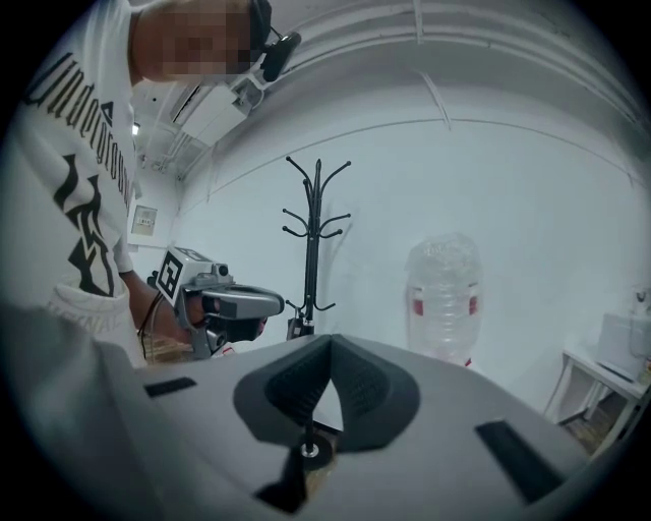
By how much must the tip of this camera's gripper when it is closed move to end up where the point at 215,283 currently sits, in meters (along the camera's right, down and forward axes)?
(-0.170, -0.013, 0.102)

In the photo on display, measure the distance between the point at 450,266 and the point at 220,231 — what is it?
1974 millimetres

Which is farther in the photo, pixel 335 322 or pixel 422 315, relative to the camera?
pixel 335 322

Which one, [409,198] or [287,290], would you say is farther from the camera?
[287,290]

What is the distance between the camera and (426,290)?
1.509 feet

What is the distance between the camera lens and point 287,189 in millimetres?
1105

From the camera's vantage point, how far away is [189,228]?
210.9 centimetres

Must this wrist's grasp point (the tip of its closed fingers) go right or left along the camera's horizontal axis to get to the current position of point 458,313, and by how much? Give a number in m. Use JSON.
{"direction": "right", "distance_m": 0.420}

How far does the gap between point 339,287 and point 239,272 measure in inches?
37.42

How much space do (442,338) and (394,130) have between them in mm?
1160

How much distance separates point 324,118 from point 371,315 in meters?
1.53

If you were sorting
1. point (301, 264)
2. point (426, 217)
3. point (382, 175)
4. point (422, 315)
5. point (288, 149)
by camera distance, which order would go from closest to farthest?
1. point (422, 315)
2. point (426, 217)
3. point (382, 175)
4. point (301, 264)
5. point (288, 149)

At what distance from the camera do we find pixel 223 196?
5.244 ft

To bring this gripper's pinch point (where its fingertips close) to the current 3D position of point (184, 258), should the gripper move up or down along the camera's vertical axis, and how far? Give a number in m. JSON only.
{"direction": "up", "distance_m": 0.051}

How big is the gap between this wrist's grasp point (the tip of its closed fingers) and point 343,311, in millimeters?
763

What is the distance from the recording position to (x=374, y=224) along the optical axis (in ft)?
2.62

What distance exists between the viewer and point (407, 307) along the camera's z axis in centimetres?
68.4

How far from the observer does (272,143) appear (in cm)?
129.9

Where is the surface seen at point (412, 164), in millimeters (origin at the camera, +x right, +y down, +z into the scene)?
(479, -530, 731)

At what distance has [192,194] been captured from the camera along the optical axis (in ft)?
7.50

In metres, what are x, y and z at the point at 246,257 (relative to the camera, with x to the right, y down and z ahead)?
(-0.700, 0.003, 1.231)

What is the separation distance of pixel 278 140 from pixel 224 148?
4.810 feet

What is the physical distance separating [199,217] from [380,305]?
266.1 cm

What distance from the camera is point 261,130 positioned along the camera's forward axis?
144.4 cm

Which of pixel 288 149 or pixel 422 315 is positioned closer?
pixel 422 315

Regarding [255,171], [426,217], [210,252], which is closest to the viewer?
[426,217]

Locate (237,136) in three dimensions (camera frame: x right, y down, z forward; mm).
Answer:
(-1339, -1788, 1730)
